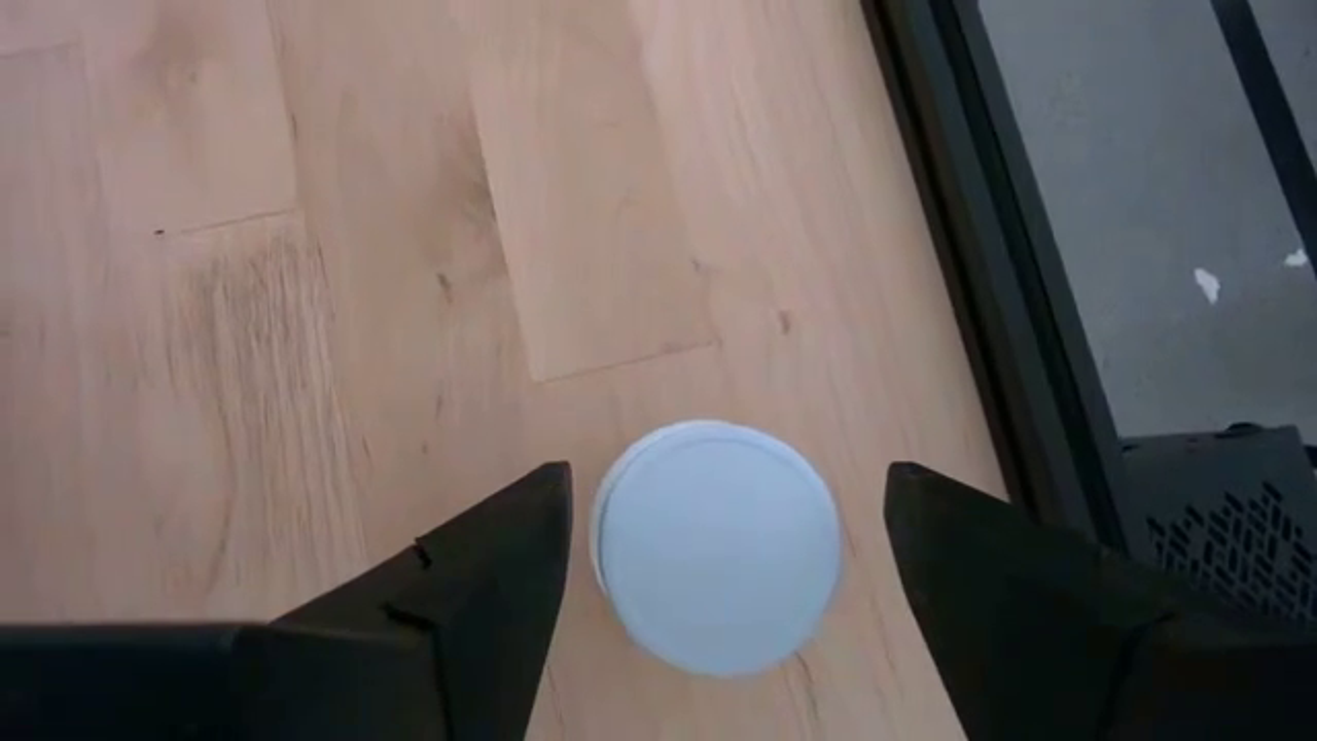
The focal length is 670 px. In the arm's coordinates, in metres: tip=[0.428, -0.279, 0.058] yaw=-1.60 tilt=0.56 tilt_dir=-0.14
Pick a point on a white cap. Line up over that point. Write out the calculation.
White cap: pixel (715, 527)
Spot straight below the gripper: (726, 488)
Gap right in the image: about -0.004 m
Gap up in the image: about -0.006 m
Image right, in the arm's axes = (cos(yaw), sin(yaw)) = (cos(-1.60), sin(-1.60)) = (-0.029, -1.000)
Image up, in the arm's axes = (-sin(yaw), cos(yaw)) = (1.000, -0.029)
Move = gap right * image right + gap up * image up = -0.004 * (-0.029, -1.000) + (-0.006) * (1.000, -0.029) = (-0.006, 0.004) m
Goal = tip + move = (0.428, -0.279) + (-0.006, 0.004) = (0.422, -0.275) m
Length of the move = sqrt((-0.006)^2 + 0.004^2) = 0.007 m
Lined up before moving (within 0.02 m)? 0.007 < 0.02, so yes
